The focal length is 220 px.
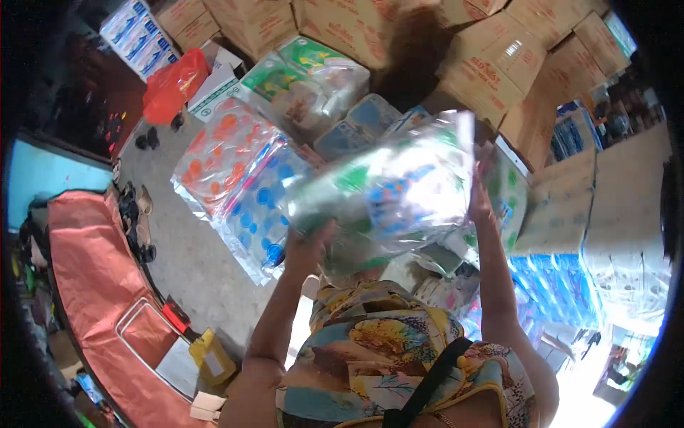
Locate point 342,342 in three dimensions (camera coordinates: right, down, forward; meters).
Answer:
(-0.003, 0.155, 0.228)

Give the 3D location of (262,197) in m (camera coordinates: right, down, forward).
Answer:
(-0.212, -0.039, 0.536)

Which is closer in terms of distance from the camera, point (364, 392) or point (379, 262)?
point (364, 392)

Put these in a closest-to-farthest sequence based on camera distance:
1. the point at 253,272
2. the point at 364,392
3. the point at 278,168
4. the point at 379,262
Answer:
the point at 364,392
the point at 379,262
the point at 253,272
the point at 278,168

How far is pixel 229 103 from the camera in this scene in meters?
0.50

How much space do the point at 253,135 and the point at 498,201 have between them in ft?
2.19

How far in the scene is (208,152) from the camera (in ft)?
1.60

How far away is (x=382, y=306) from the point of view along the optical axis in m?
0.33

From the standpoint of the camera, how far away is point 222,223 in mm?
564

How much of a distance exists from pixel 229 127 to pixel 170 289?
1468 millimetres

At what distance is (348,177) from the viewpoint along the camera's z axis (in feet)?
0.87

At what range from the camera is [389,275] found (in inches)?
49.07

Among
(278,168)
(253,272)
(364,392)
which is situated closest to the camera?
(364,392)

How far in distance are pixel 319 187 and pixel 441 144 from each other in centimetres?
18.4

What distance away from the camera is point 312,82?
31.16 inches

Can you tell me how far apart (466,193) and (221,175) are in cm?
55.6

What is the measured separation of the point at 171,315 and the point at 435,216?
5.697 feet

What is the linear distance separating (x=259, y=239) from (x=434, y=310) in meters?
0.42

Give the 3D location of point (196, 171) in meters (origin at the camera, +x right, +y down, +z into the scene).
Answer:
(-0.404, -0.111, 0.490)

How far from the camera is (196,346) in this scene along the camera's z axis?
40.90 inches

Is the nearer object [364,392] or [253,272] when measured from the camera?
[364,392]

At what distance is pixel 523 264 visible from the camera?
1.469 ft
